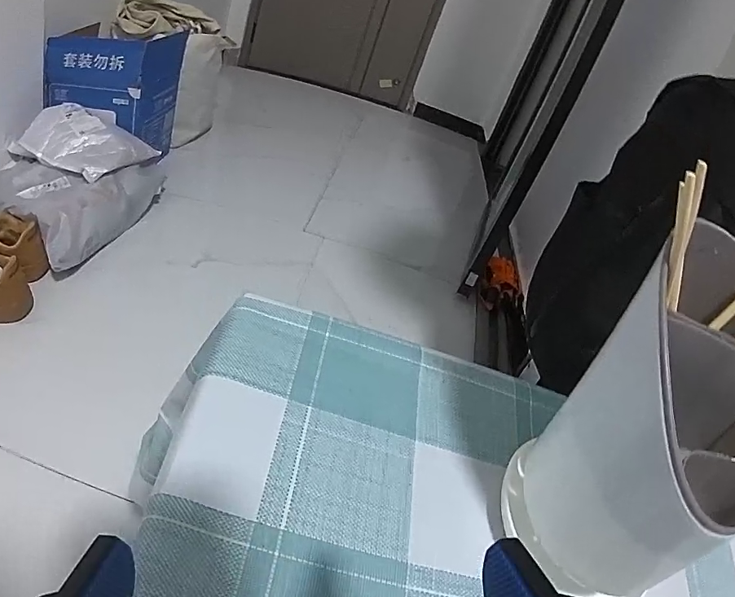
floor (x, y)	(292, 186)
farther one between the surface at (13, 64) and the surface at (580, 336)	the surface at (13, 64)
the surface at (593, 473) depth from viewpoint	18.7 cm
